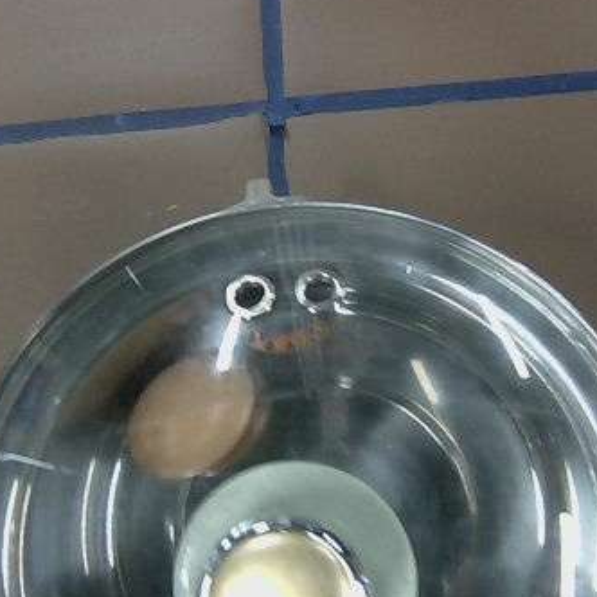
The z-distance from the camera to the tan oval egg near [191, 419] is 345mm.
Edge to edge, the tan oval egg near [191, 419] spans 45mm.
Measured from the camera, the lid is 224mm away.
